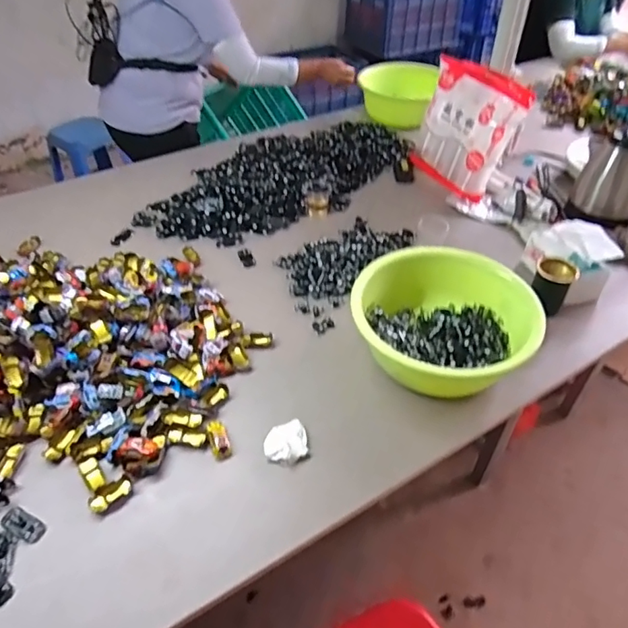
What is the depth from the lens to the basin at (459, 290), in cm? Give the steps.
Opposite edges: (352, 319), (545, 319)
Real size parallel to the image plane ≈ 35.2 cm
Size in the image = 545 - 352 = 193 px
Focal length ≈ 510 px
Distance from the camera = focal length · real size / size in the image = 510 · 35.2 / 193 = 93.0 cm
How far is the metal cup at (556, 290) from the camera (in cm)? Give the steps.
Opposite edges: (573, 265), (546, 316)
Real size parallel to the image plane ≈ 11.7 cm
Size in the image = √((573 - 546)² + (316 - 265)²) = 58 px
Distance from the camera = focal length · real size / size in the image = 510 · 11.7 / 58 = 102.9 cm
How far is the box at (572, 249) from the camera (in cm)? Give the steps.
Opposite edges: (529, 233), (607, 280)
Real size parallel to the image plane ≈ 19.4 cm
Size in the image = √((607 - 529)² + (280 - 233)²) = 91 px
Distance from the camera = focal length · real size / size in the image = 510 · 19.4 / 91 = 108.7 cm
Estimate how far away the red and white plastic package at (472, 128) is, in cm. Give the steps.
Opposite edges: (493, 69), (432, 179)
Real size parallel to the image plane ≈ 32.3 cm
Size in the image = √((493 - 432)² + (179 - 69)²) = 126 px
Distance from the camera = focal length · real size / size in the image = 510 · 32.3 / 126 = 130.7 cm
